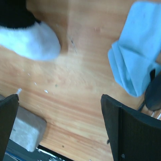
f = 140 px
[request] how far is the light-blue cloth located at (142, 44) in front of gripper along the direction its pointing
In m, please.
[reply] 0.071 meters
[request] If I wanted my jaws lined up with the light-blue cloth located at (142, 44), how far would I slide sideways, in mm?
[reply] 104 millimeters right
